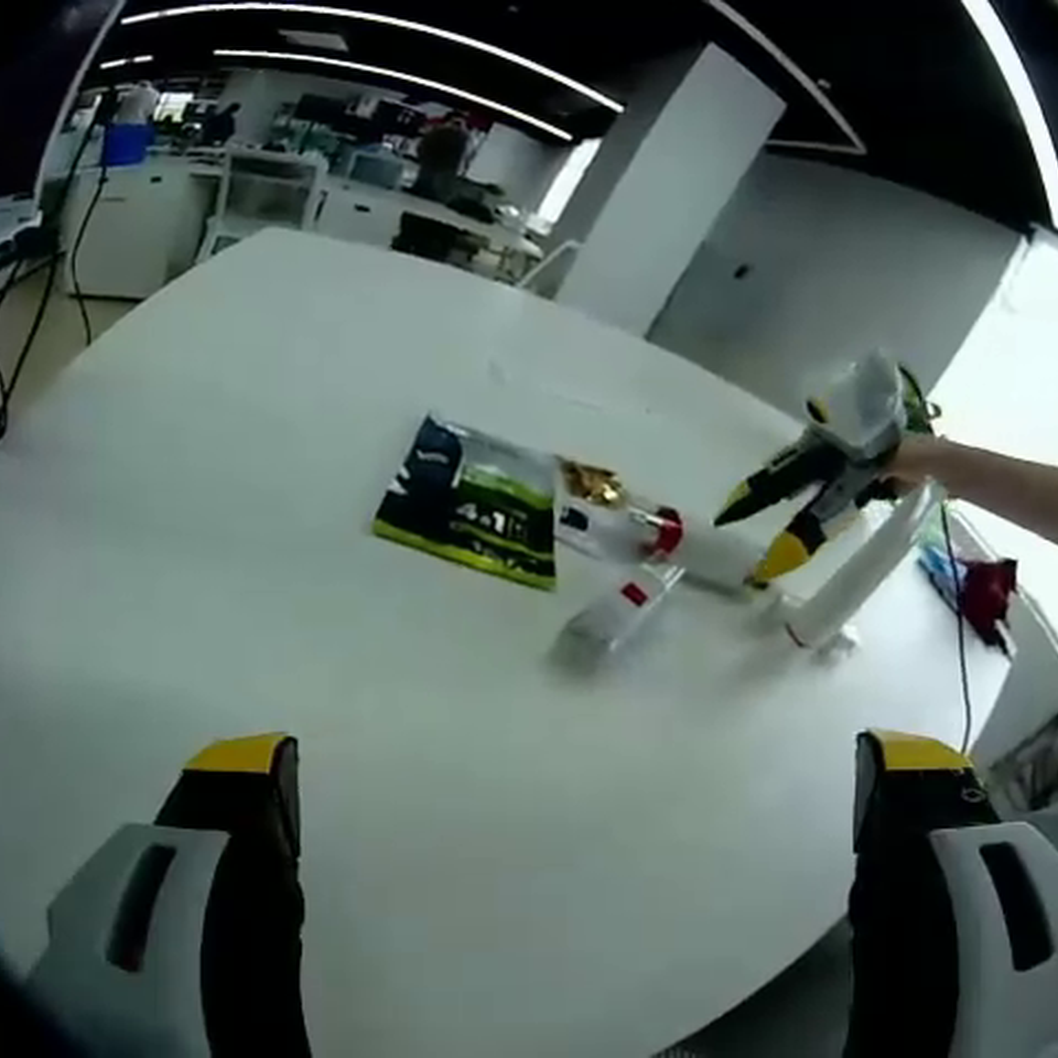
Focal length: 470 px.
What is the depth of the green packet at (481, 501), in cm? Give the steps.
Physical size ~ 11.6 cm
Edge pixels: (396, 473), (553, 525)
Apparent size = sqrt((553 - 396)**2 + (525 - 473)**2) = 165 px
Distance = focal length * physical size / apparent size = 470 * 11.6 / 165 = 33.0 cm
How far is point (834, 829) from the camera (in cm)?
22.8
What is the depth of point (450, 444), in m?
0.348
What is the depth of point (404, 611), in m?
0.223
